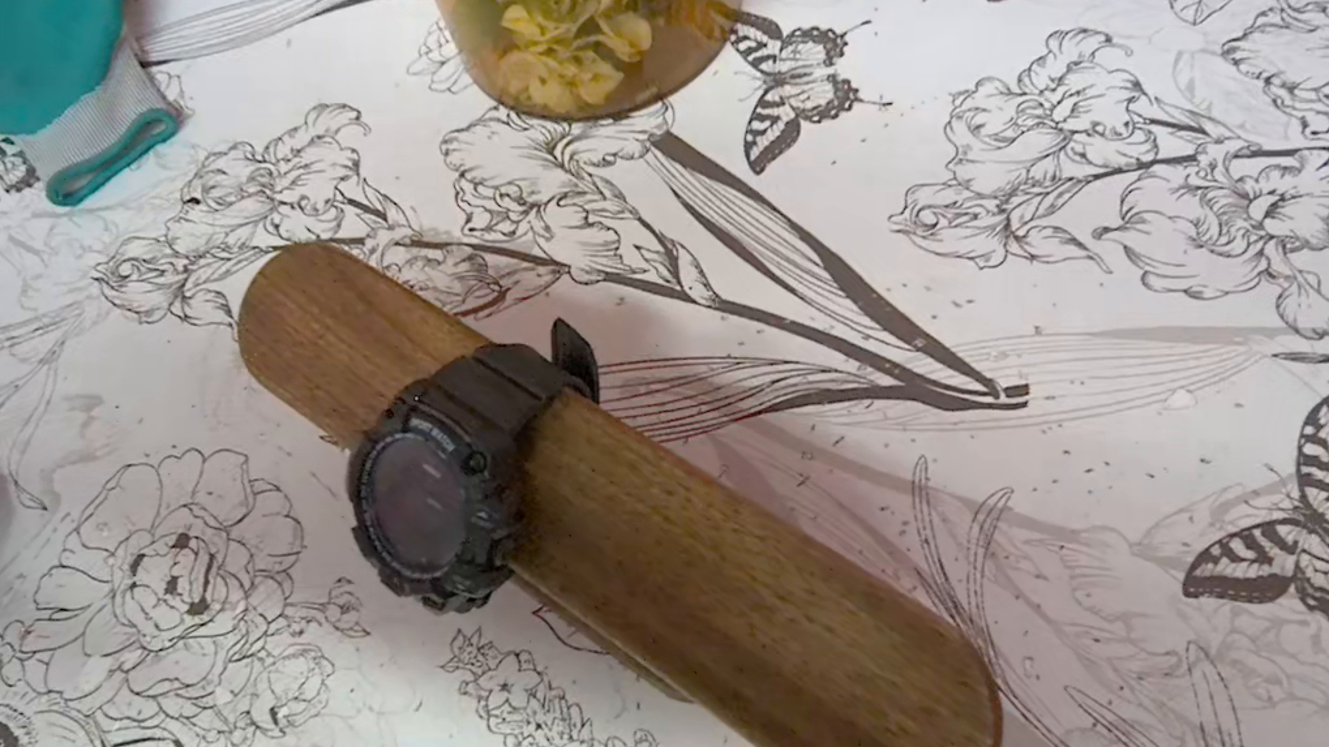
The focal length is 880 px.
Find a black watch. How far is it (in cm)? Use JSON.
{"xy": [444, 449], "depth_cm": 22.6}
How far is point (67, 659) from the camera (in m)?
0.338
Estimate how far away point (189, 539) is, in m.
0.351
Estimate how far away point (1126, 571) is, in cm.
29.4
